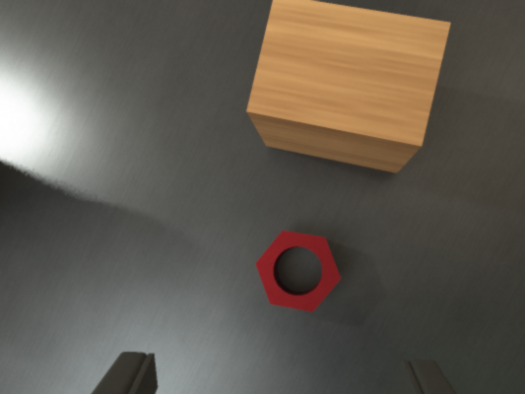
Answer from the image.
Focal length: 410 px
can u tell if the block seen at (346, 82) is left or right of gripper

Right

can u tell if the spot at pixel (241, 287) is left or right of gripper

Left

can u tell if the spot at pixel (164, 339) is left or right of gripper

Left

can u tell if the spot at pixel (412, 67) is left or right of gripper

Right

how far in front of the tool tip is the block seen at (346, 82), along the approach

Approx. 0.052 m

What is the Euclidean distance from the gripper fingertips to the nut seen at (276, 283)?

Approx. 0.055 m

